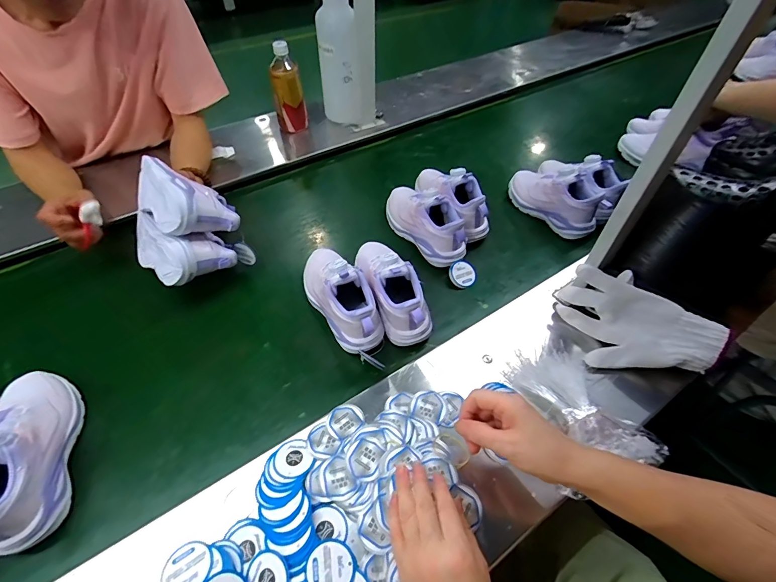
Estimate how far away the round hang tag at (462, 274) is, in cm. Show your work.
Edge pixels: (462, 260), (462, 289)
Physical size across the view ≈ 5.1 cm
Apparent size = 289 − 260 = 29 px
Focal length ≈ 380 px
Distance = focal length × physical size / apparent size = 380 × 5.1 / 29 = 66.8 cm
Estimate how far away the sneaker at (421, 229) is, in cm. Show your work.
Edge pixels: (392, 190), (465, 255)
Physical size across the view ≈ 18.1 cm
Apparent size = √((465 − 392)² + (255 − 190)²) = 98 px
Distance = focal length × physical size / apparent size = 380 × 18.1 / 98 = 70.2 cm
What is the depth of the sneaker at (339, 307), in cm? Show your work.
Edge pixels: (312, 253), (378, 346)
Physical size across the view ≈ 17.7 cm
Apparent size = √((378 − 312)² + (346 − 253)²) = 114 px
Distance = focal length × physical size / apparent size = 380 × 17.7 / 114 = 59.0 cm
